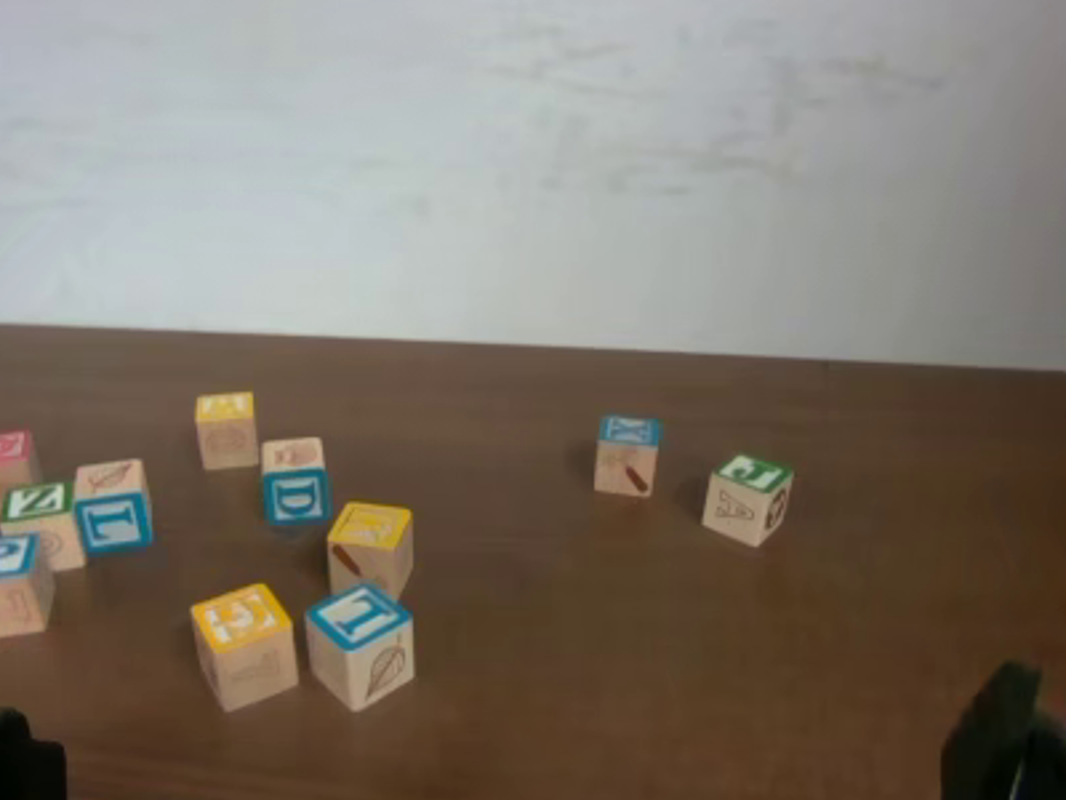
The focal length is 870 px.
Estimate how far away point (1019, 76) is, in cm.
51.7
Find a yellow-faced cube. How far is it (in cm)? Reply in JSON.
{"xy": [243, 633], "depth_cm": 31.9}
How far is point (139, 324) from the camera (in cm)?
65.8
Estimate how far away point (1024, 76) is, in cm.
51.7
